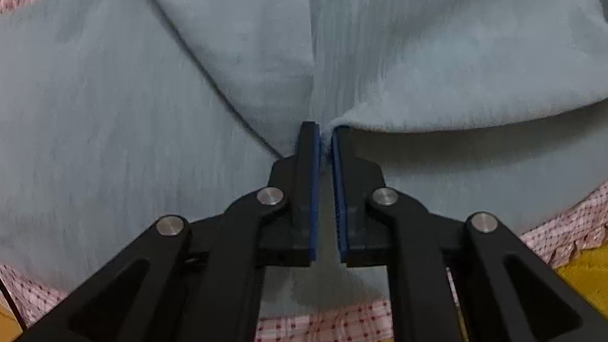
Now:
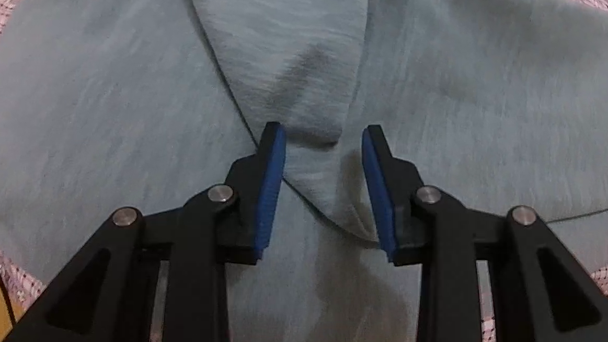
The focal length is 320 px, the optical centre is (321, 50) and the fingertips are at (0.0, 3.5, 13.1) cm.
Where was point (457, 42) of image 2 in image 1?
out of view
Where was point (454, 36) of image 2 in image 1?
out of view
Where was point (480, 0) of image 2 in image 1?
out of view
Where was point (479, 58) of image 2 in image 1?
[422, 0]
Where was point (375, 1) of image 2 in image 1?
out of view
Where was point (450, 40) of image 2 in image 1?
out of view
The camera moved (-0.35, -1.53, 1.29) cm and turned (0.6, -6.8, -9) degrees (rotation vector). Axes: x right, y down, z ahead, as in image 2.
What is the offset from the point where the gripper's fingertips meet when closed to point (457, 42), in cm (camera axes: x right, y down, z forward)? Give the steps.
In image 1: out of view, so can't triangulate
Depth by eye ≈ 14.7 cm
Right of the camera ≈ 6.7 cm
Down from the camera ≈ -0.4 cm
From the fingertips = (right, down, depth) - fingertips = (6.7, -0.4, 14.7) - (0.0, 3.5, 13.1) = (6.7, -3.9, 1.6) cm
Is that point where the fingertips would close? no
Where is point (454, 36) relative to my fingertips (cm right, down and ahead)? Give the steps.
In image 1: out of view, so can't triangulate
Depth by eye ≈ 14.7 cm
Right of the camera ≈ 6.5 cm
Down from the camera ≈ -0.7 cm
From the fingertips = (right, down, depth) - fingertips = (6.5, -0.7, 14.7) - (0.0, 3.5, 13.1) = (6.5, -4.2, 1.6) cm
Is that point where the fingertips would close? no
